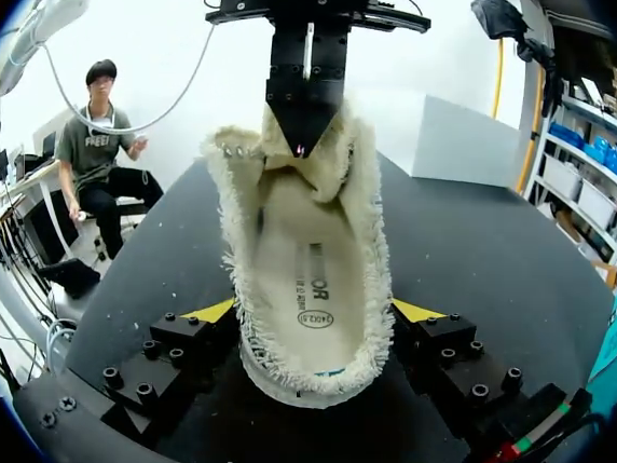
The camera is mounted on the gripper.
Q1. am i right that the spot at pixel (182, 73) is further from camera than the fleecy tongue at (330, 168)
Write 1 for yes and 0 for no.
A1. 1

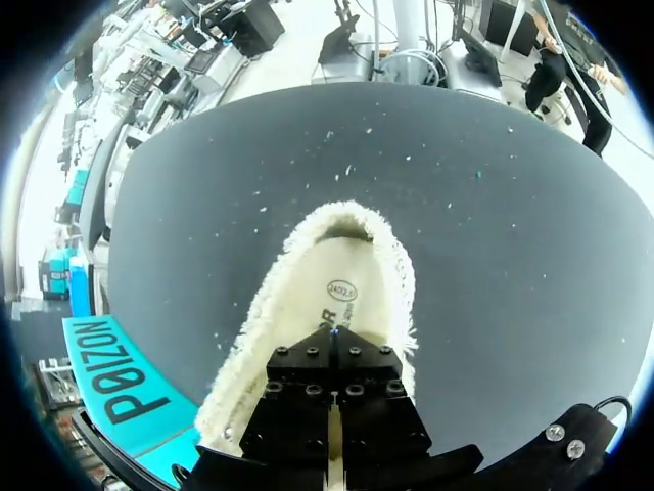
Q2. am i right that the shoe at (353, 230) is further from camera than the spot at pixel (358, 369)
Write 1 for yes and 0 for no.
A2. 1

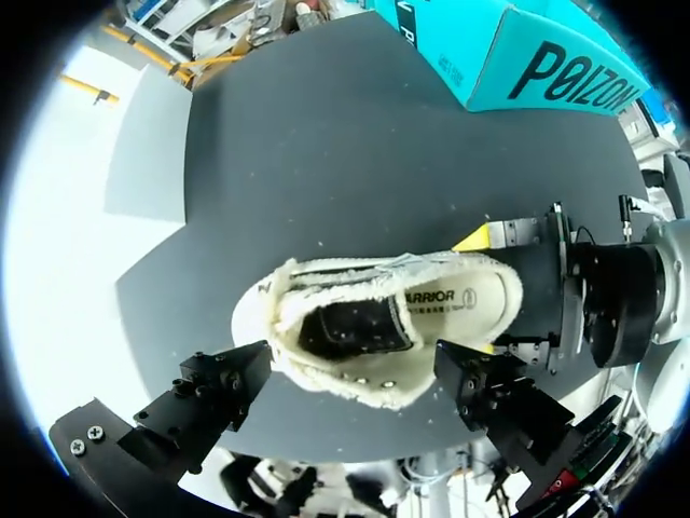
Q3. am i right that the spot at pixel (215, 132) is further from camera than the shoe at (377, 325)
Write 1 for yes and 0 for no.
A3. 1

